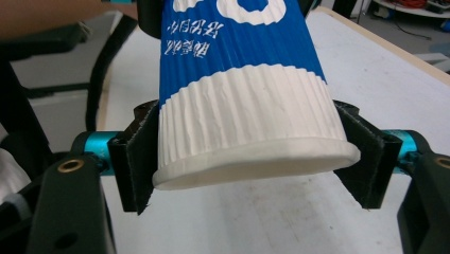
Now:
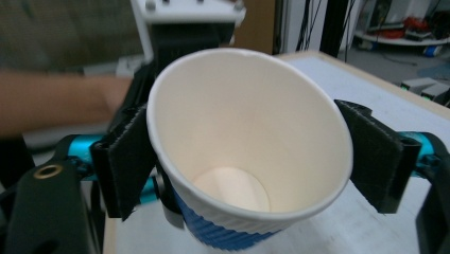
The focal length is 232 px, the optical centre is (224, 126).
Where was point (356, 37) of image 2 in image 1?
[373, 2]
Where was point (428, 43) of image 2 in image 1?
[448, 16]
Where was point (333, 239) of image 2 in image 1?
[312, 179]
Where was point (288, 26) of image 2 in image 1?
out of view
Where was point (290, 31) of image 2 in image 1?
out of view
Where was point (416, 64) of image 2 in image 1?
[430, 38]
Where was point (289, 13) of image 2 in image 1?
out of view
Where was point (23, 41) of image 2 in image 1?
out of view
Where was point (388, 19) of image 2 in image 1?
out of view
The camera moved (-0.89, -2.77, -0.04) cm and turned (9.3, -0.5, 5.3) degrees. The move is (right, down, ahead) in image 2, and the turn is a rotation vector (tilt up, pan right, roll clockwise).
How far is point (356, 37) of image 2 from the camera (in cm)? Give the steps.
In image 1: (373, 2)
Lens distortion: small
Without the rotation = (373, 2) rotated by (-9.3, 0.5, -5.3) degrees = (355, 34)
Shift in y = 34 − 37 = -3 px, too small to triangulate
Depth by eye ≈ 258.1 cm
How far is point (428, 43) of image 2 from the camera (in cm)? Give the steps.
In image 1: (448, 16)
Lens distortion: small
Without the rotation = (448, 16) rotated by (-9.3, 0.5, -5.3) degrees = (428, 40)
Shift in y = 40 − 43 = -3 px, too small to triangulate
Depth by eye ≈ 219.8 cm
